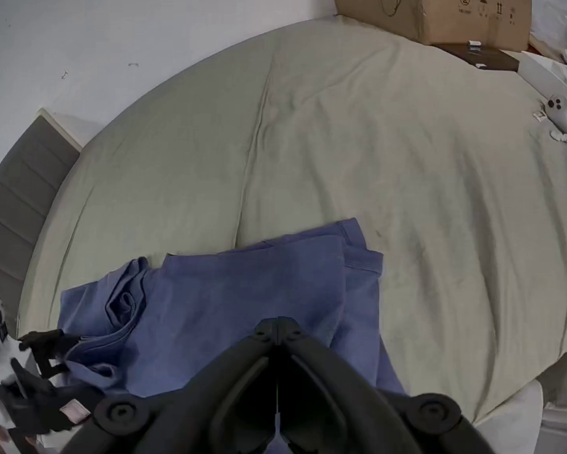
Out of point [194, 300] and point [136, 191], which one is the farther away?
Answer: point [136, 191]
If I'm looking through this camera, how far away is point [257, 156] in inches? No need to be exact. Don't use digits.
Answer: eleven inches
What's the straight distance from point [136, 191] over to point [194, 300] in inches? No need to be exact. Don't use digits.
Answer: eleven inches
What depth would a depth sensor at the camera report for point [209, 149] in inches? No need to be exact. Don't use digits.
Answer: thirteen inches
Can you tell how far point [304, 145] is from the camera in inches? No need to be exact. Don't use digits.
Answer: ten inches
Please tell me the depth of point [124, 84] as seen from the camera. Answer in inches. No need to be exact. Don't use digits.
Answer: twenty-nine inches
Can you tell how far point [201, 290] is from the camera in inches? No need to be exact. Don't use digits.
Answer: seven inches
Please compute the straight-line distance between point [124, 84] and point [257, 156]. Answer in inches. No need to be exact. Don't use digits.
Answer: forty-one inches
